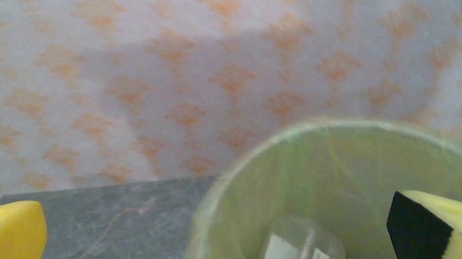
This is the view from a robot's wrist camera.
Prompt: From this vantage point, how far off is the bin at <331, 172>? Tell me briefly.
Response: Close to 350 millimetres.

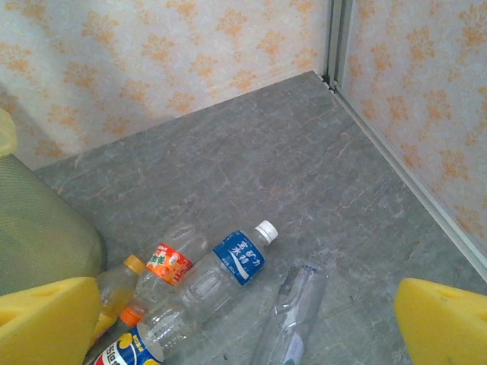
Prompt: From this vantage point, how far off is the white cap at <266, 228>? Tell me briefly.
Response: Close to 427 millimetres.

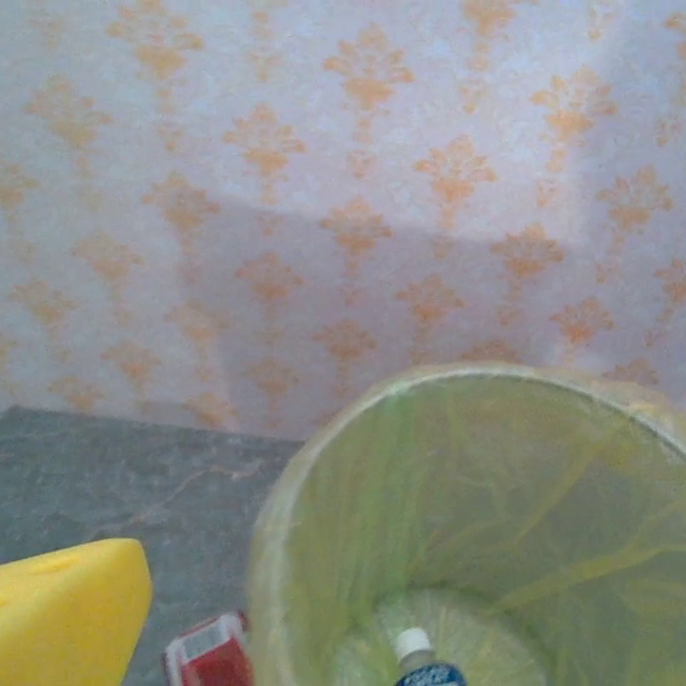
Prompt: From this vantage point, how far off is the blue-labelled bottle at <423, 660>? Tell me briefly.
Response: Close to 454 millimetres.

